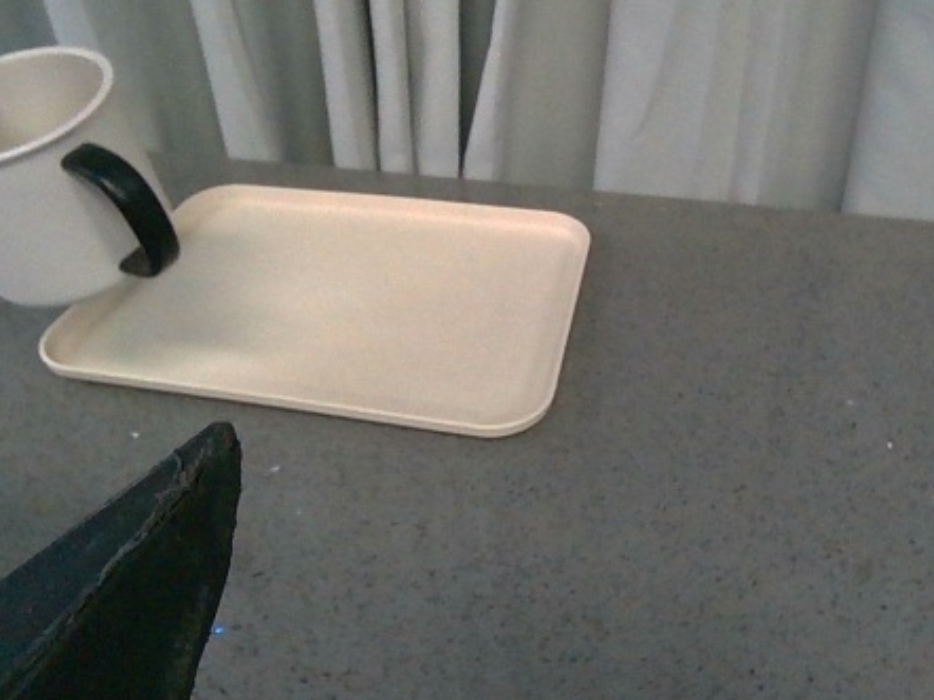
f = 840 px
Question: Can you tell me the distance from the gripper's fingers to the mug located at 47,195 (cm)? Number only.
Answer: 36.6

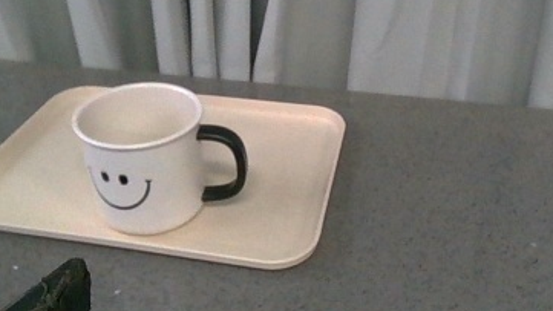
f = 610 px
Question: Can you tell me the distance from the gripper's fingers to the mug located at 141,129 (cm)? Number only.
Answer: 41.7

